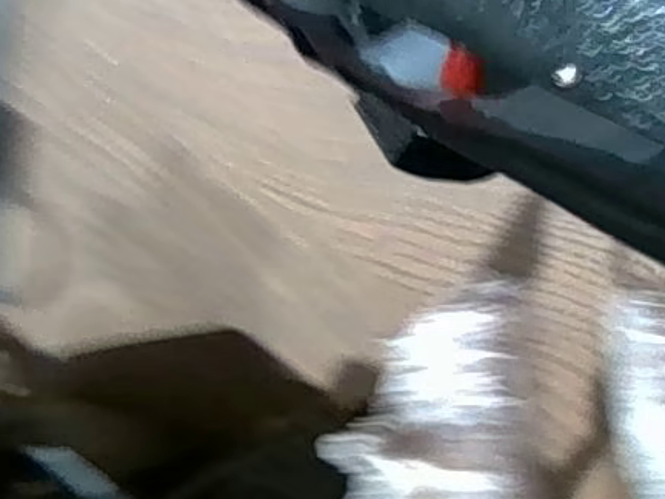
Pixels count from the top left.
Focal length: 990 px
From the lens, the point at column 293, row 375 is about 64.2 cm away.
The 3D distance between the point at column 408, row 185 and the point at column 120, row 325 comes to 26.3 cm.
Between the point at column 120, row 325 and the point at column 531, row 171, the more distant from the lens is the point at column 120, row 325.
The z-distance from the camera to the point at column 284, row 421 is 63.3 cm.
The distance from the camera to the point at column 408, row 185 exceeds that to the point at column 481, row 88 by 19.8 cm.
